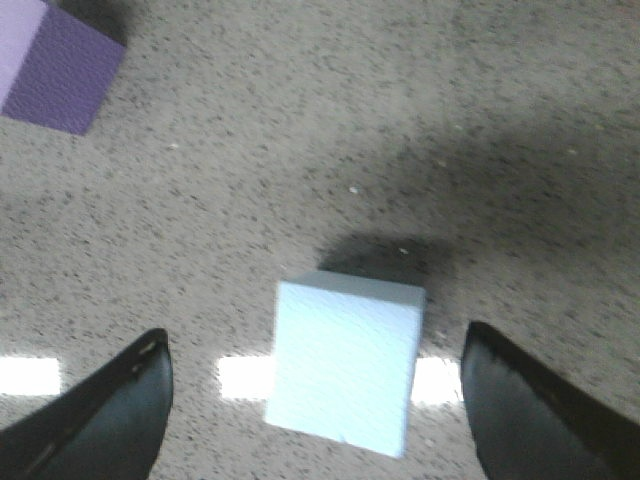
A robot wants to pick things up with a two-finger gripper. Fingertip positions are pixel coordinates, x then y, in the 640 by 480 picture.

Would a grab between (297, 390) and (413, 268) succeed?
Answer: No

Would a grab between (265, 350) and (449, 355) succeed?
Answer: Yes

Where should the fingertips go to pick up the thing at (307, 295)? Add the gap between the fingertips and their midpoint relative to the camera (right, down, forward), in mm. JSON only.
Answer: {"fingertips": [[270, 332], [441, 367]], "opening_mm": 82, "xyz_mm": [17, 57, 232]}

